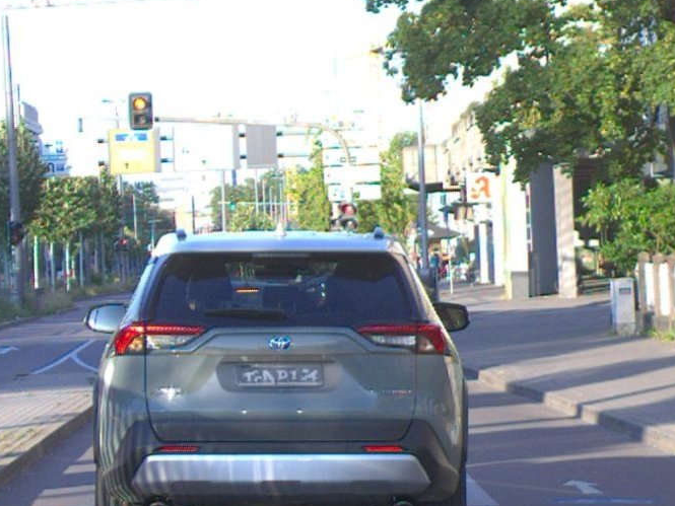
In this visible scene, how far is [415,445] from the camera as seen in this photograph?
641 inches

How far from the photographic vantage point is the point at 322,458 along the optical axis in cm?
1617

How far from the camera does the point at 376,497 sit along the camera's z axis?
1612 cm

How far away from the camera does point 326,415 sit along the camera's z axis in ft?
53.1

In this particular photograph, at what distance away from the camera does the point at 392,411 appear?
52.7ft

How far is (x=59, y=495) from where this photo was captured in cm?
2385

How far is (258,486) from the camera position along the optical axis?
16.1 m
